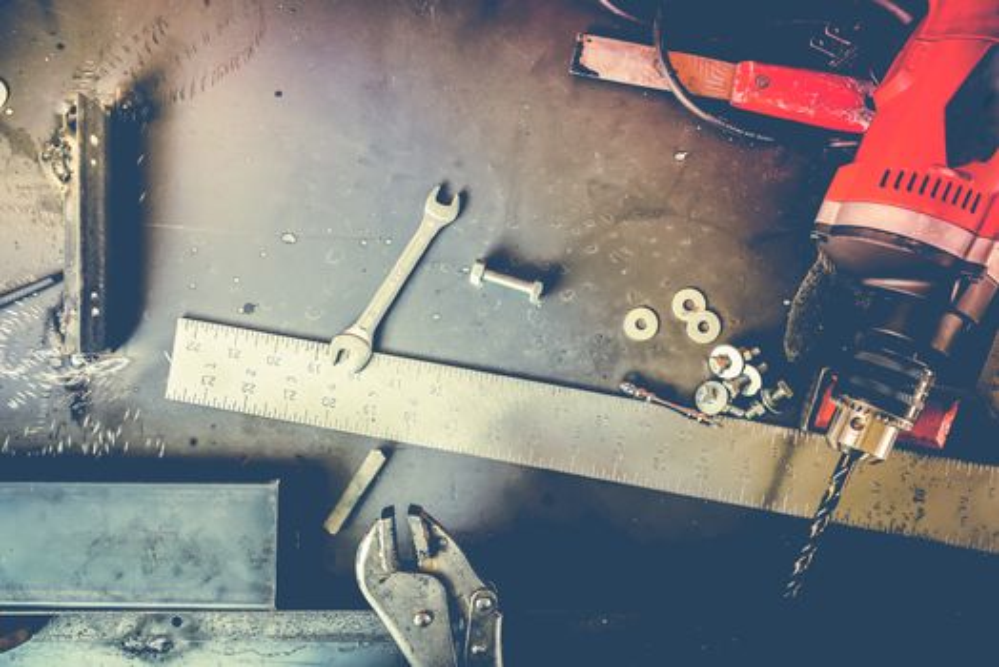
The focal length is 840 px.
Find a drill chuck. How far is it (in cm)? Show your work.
Position in the image: (879, 395)
Edge pixels: (856, 448), (900, 338)
Span in the image = sqrt((900 - 856)^2 + (448 - 338)^2) = 118 px
Actual span: about 6.2 cm
Distance = focal length * actual span / span in the image = 840 * 6.2 / 118 = 44.1 cm
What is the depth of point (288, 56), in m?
0.534
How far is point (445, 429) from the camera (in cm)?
52.5
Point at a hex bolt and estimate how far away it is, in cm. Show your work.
Position in the image: (506, 281)
Edge pixels: (471, 269), (540, 292)
Span in the image = sqrt((540 - 471)^2 + (292 - 269)^2) = 73 px
Actual span: about 4.5 cm
Distance = focal length * actual span / span in the image = 840 * 4.5 / 73 = 51.8 cm
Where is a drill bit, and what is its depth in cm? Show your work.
Position in the image: (822, 519)
Edge pixels: (788, 597), (853, 450)
Span in the image = sqrt((853 - 788)^2 + (597 - 450)^2) = 161 px
Actual span: about 9.2 cm
Distance = focal length * actual span / span in the image = 840 * 9.2 / 161 = 48.0 cm
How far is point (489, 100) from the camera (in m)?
0.536
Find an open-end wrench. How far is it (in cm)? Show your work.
Position in the image: (386, 294)
Edge pixels: (340, 364), (454, 195)
Span in the image = sqrt((454 - 340)^2 + (364 - 195)^2) = 204 px
Actual span: about 12.9 cm
Distance = focal length * actual span / span in the image = 840 * 12.9 / 204 = 53.1 cm
